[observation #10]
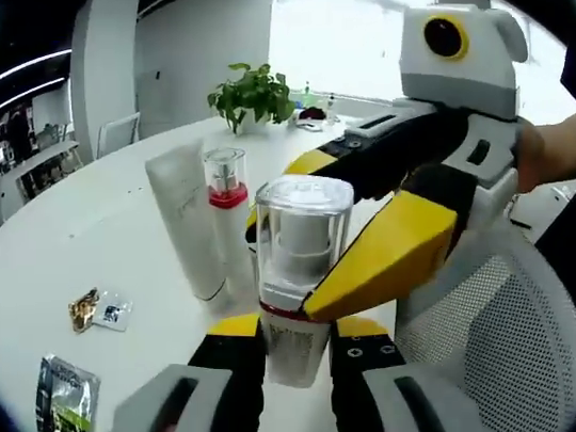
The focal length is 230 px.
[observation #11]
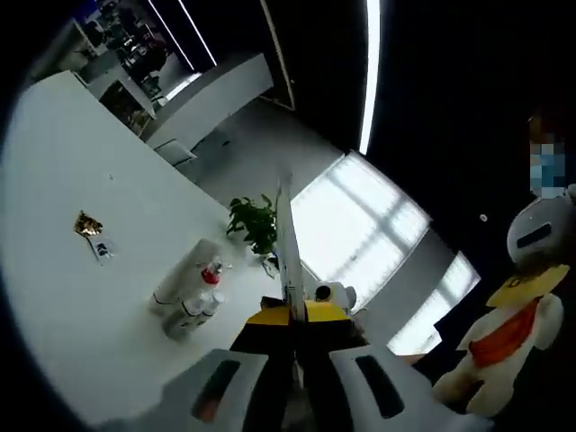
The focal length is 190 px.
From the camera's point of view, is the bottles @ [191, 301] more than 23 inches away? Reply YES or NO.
NO
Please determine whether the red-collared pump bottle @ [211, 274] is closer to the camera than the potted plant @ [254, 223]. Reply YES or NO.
YES
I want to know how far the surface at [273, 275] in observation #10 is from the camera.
3 inches
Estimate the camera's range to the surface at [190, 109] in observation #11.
86 inches
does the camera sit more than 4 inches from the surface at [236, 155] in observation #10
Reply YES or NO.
YES
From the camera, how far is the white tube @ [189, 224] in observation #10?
7 inches
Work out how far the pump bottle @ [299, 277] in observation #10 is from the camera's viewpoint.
3 inches
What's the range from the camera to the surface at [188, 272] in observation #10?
8 inches
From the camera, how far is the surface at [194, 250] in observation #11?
10 inches
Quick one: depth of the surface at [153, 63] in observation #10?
93 inches
